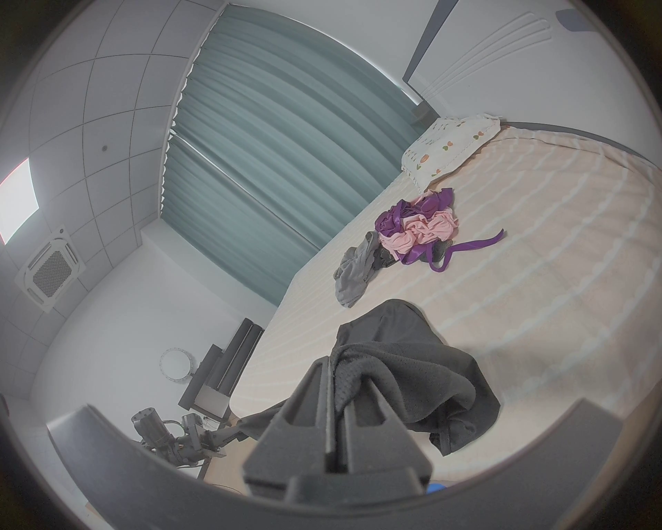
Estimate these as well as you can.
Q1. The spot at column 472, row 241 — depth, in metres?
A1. 0.32 metres.

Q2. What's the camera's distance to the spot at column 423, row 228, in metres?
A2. 0.46 metres.

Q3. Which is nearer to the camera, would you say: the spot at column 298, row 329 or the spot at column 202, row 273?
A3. The spot at column 298, row 329.

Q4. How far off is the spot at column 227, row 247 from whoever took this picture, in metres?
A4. 2.47 metres.

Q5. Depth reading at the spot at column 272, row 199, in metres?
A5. 1.84 metres.

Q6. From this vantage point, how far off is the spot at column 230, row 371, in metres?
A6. 2.12 metres.

